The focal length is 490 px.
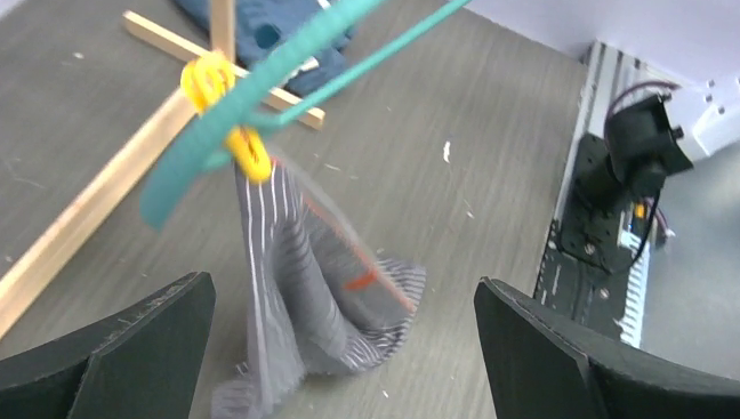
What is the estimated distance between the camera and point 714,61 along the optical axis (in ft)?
2.487

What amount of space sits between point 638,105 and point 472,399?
35.2cm

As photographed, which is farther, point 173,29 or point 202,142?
point 173,29

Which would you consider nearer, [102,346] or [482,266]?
[102,346]

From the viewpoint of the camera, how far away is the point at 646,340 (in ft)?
1.838

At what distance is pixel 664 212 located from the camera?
2.175 ft

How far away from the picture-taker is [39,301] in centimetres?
43.4

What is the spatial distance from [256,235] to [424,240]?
35.1 cm

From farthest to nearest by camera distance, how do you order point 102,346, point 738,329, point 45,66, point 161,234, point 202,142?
point 738,329
point 45,66
point 161,234
point 202,142
point 102,346

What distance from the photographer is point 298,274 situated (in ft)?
0.854

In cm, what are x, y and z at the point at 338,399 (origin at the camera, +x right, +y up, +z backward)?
(-3.0, -17.7, -45.4)

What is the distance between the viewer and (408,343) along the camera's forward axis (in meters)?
0.496

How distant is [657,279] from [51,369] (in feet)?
2.194

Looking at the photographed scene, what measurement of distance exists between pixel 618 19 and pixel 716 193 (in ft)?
0.952

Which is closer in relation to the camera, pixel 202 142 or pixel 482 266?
pixel 202 142

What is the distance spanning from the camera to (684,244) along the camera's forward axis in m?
0.645

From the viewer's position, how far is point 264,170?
0.716 ft

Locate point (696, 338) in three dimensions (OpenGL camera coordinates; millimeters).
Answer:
(377, -150, -578)

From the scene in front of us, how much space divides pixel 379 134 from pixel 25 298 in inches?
16.27

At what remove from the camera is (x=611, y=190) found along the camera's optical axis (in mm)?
589

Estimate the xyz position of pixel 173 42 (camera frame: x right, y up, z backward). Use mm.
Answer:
(-238, 201, -591)

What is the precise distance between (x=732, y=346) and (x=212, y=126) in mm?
659

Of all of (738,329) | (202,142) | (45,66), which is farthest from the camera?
(738,329)
